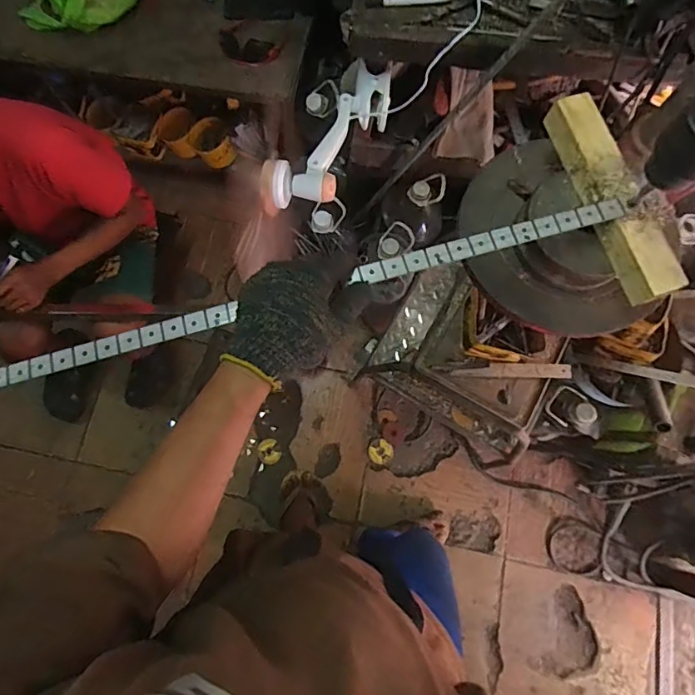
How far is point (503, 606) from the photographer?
1.295m

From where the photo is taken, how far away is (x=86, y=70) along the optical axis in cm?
115.0

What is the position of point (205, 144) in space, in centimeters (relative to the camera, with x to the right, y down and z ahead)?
(-41.0, -58.2, 132.1)

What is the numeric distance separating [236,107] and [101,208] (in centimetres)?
45.1

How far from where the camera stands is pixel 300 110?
1.148 meters

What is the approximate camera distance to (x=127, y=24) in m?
1.077

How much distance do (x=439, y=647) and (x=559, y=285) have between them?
43.3 cm

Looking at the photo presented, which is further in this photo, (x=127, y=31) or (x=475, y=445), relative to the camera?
(x=475, y=445)

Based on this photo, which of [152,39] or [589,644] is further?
[589,644]

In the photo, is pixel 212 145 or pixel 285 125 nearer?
pixel 285 125

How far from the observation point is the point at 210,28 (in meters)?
1.164

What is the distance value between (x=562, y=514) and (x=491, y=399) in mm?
639

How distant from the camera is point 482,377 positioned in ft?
3.048

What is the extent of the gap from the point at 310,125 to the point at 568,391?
0.863 m

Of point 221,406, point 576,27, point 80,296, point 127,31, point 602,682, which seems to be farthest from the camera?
point 602,682

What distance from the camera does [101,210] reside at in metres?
1.018

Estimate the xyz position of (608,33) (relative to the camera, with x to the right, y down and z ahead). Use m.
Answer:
(0.423, -0.513, 0.784)

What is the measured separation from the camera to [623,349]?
3.295 feet

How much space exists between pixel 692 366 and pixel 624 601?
0.650 m

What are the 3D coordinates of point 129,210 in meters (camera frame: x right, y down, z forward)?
(-0.477, -0.298, 1.004)

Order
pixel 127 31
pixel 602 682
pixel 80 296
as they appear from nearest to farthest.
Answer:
1. pixel 80 296
2. pixel 127 31
3. pixel 602 682

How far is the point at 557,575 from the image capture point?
4.310 ft

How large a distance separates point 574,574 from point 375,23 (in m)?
1.343
